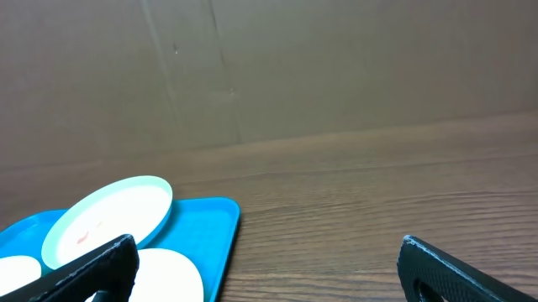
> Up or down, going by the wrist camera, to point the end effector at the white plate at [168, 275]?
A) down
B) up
A
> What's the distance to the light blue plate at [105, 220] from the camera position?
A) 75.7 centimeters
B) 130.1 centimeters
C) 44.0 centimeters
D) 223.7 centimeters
C
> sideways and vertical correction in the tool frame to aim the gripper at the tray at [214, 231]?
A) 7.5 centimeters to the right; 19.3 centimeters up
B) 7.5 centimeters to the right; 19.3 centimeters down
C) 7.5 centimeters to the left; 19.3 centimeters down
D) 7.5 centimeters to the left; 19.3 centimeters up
C
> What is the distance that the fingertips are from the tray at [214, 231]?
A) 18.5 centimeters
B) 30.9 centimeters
B
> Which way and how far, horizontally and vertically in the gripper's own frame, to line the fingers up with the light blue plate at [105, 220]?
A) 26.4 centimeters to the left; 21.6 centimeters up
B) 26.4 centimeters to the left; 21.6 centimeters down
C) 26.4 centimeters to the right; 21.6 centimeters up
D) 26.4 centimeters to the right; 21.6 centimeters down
B
